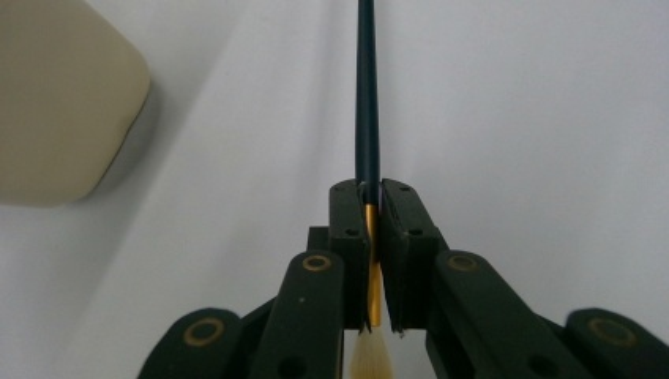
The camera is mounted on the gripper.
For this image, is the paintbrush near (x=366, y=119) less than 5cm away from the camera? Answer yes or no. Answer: No
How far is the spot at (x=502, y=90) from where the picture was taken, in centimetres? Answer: 14.4cm
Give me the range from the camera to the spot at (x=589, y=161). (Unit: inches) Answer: 5.4in
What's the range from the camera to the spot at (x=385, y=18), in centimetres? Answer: 15.6cm
